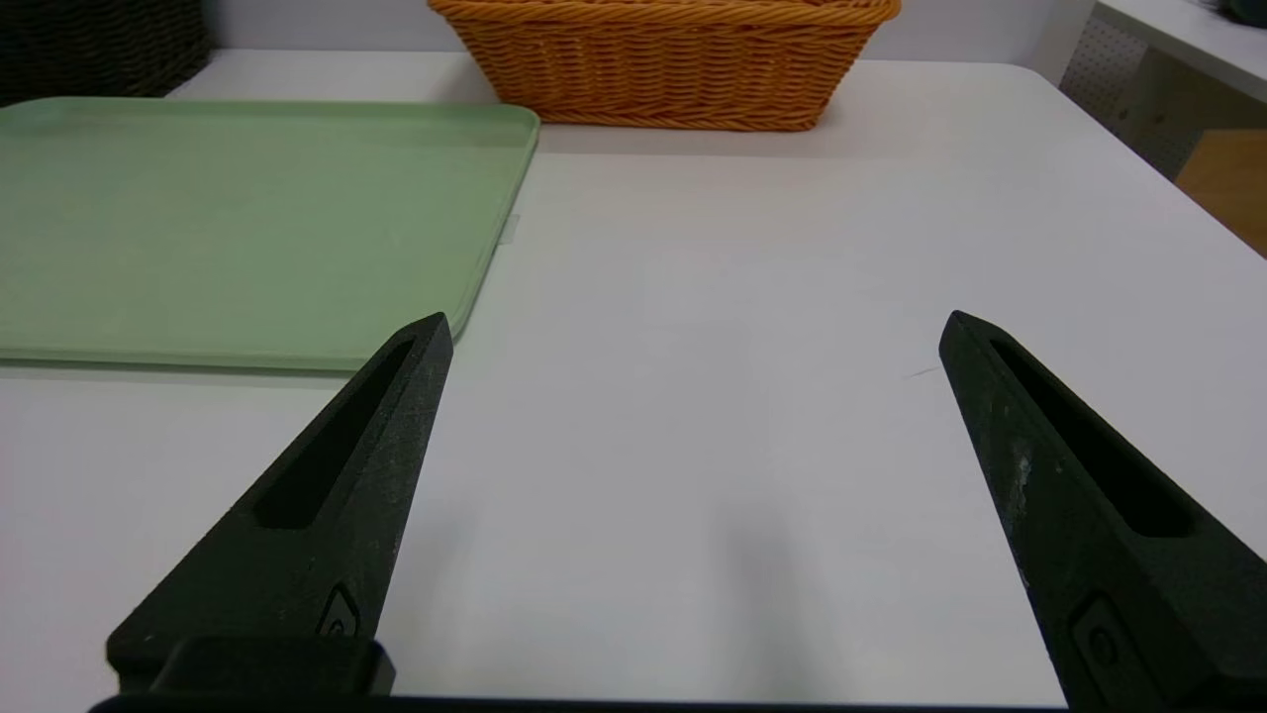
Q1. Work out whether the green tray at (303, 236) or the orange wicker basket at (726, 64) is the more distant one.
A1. orange wicker basket

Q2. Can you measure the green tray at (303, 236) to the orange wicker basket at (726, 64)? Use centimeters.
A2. 27.1

